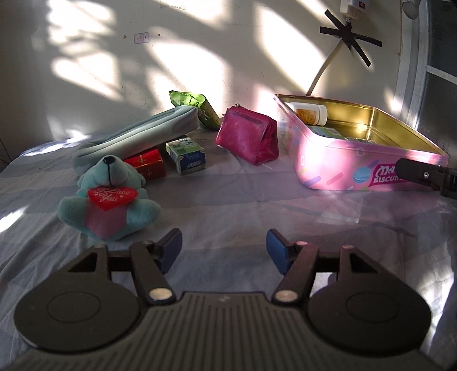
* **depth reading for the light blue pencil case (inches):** 11.2
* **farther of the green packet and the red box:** green packet
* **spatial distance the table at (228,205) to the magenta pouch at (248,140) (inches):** 4.5
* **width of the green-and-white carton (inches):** 1.8
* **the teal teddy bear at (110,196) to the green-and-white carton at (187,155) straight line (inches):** 5.1
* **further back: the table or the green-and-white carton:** green-and-white carton
